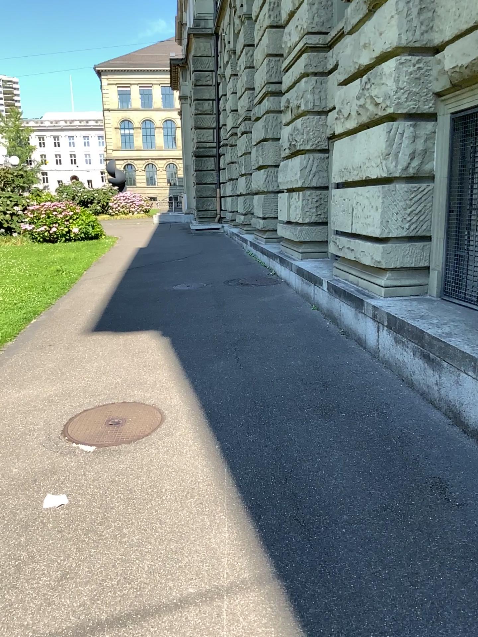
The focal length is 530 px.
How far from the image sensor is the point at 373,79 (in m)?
4.63

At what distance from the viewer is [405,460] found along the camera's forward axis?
2885mm

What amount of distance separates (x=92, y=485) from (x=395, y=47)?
413cm

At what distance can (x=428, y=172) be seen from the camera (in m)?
4.50

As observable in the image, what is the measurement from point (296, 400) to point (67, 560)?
1950mm

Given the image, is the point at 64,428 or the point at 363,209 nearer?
the point at 64,428

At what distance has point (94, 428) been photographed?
11.4 feet

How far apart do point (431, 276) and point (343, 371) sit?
1.21 m

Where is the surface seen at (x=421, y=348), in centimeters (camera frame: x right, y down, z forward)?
(129, 26, 373)

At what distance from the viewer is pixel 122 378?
4488 millimetres

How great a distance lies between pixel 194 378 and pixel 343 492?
1.97m

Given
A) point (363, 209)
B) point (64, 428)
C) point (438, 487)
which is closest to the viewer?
point (438, 487)

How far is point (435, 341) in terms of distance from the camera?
3.52m

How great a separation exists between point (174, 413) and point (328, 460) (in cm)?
121

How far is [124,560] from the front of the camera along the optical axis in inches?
88.2

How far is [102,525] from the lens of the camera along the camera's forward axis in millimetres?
2479

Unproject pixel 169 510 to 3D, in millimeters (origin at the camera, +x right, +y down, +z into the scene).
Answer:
(-333, 964, 2572)

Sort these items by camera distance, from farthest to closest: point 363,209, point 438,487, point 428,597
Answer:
point 363,209
point 438,487
point 428,597

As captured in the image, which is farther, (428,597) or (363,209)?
(363,209)

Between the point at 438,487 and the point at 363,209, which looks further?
the point at 363,209

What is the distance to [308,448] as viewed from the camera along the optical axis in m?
3.09

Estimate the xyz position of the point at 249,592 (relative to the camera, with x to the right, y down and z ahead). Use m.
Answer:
(0.04, 1.08, 2.03)

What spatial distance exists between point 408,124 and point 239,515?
11.6 feet
